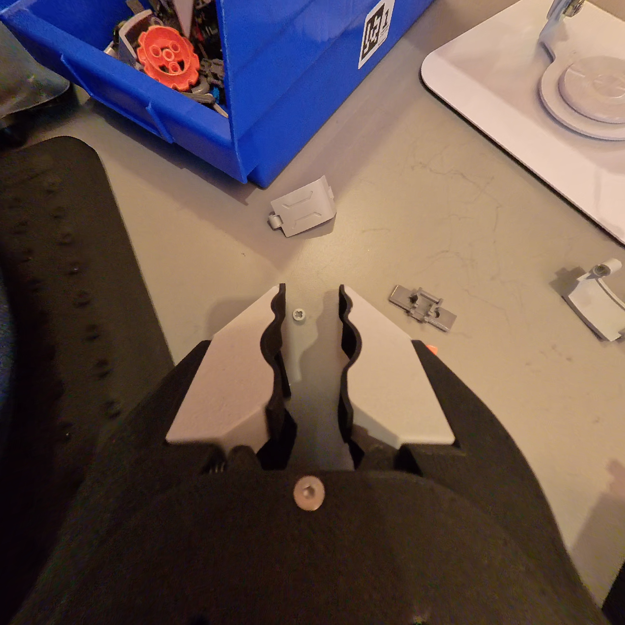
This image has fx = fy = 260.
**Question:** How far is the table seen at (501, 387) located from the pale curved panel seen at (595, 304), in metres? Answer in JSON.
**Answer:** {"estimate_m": 0.077}

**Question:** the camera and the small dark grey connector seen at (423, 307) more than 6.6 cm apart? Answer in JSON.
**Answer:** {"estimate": true}

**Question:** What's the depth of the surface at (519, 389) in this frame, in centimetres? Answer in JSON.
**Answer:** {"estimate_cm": 14.2}

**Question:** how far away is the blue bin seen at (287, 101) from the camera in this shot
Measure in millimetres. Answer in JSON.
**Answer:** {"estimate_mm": 147}

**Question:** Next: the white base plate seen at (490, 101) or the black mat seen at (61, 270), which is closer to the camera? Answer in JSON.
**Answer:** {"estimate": "black mat"}

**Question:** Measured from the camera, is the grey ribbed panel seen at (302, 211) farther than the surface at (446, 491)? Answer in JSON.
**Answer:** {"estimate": true}

